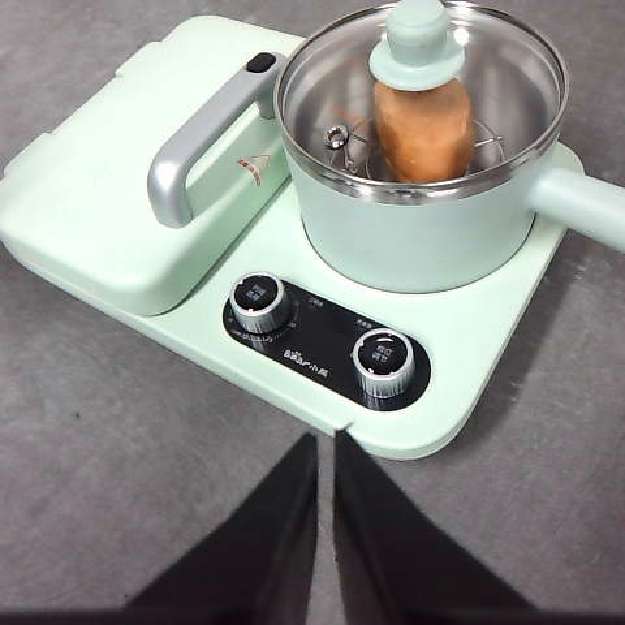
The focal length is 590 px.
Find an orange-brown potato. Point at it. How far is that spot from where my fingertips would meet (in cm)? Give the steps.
Where the fingertips would meet: at (327, 451), depth ≈ 12.3 cm
Orange-brown potato: at (423, 126), depth ≈ 31.8 cm
Forward = object depth - fingertip depth = 31.8 - 12.3 = 19.5 cm
Right of the fingertips ≈ 5.4 cm
Down from the fingertips ≈ -12.9 cm
Total distance = sqrt(forward^2 + right^2 + down^2) = sqrt(19.5^2 + 5.4^2 + (-12.9)^2) = 24.0 cm
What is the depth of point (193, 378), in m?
0.407
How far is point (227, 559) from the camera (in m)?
0.076
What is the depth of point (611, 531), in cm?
32.1
